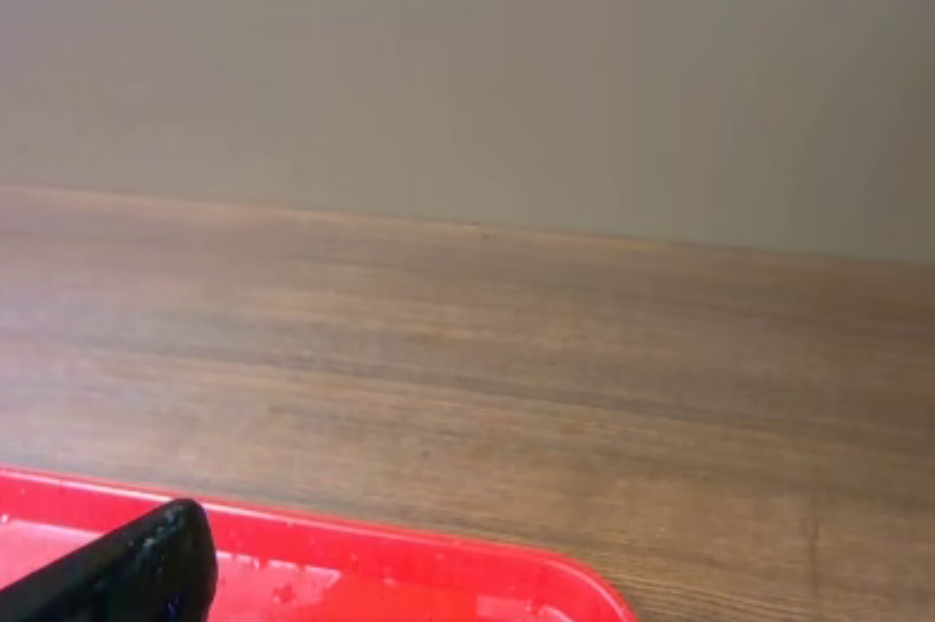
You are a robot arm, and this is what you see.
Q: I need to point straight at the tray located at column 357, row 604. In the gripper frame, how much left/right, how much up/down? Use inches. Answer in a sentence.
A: The alignment correction needed for the tray located at column 357, row 604 in the gripper's own frame is 3.5 inches left and 6.9 inches down.
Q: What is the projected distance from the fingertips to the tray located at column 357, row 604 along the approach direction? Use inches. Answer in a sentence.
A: Along where the gripper points, the separation between its tips and the tray located at column 357, row 604 is 5.6 inches.
